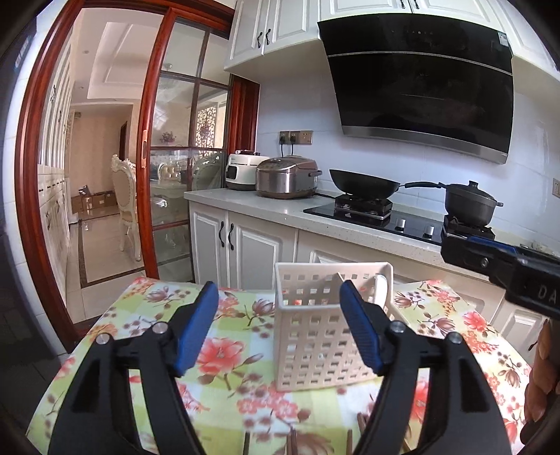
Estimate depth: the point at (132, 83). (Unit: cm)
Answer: It's about 283.5 centimetres away.
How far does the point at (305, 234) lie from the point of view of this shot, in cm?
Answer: Roughly 73.9 centimetres from the viewpoint.
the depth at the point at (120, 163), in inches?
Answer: Its depth is about 64.6 inches.
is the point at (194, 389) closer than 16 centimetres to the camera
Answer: No.
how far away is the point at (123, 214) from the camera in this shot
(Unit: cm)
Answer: Around 195.1 centimetres.
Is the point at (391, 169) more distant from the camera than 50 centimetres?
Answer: Yes.
